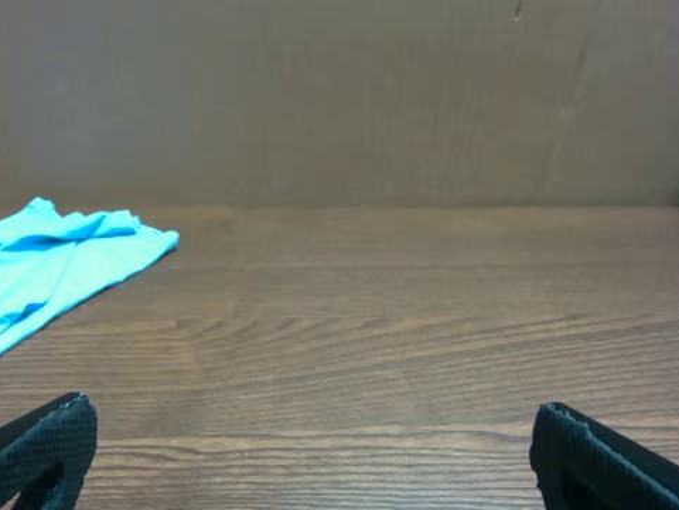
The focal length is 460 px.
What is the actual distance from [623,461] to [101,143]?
1.966 feet

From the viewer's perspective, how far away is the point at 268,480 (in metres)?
0.264

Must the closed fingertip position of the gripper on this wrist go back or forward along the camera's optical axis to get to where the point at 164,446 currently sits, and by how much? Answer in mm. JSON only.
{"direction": "forward", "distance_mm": 184}

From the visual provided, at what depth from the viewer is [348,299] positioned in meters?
0.431

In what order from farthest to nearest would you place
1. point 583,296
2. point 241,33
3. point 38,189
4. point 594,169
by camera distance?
point 594,169 > point 38,189 > point 241,33 > point 583,296

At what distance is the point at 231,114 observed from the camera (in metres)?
0.544

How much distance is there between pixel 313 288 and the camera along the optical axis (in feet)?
1.457

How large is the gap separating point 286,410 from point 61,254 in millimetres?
304

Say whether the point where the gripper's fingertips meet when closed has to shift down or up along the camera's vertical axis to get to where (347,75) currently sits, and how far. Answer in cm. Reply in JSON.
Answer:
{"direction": "up", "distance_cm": 24.3}

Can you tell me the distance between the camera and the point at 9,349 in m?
0.342

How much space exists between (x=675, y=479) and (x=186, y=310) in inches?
15.00

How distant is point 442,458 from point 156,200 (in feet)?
1.548

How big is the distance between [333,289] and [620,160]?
47.8 centimetres

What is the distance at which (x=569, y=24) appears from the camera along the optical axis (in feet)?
1.784

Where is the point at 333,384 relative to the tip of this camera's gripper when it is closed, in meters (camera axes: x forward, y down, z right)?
(0.240, 0.060, 0.001)

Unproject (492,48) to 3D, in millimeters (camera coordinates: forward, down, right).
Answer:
(545, -241, 179)

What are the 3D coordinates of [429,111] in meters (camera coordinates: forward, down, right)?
(0.576, -0.178, 0.110)

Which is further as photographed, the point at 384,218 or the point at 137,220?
the point at 384,218

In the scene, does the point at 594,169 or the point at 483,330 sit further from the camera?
the point at 594,169

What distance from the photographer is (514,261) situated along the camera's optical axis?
515 millimetres

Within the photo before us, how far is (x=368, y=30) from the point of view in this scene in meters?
0.514

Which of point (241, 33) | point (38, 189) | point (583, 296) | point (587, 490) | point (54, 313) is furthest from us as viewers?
point (38, 189)

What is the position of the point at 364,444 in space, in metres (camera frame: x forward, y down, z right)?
(0.292, 0.120, 0.015)

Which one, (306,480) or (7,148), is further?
(7,148)

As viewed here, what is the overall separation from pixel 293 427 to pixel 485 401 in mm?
138

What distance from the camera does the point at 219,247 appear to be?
50.4 centimetres

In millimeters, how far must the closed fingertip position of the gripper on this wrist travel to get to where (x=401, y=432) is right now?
228
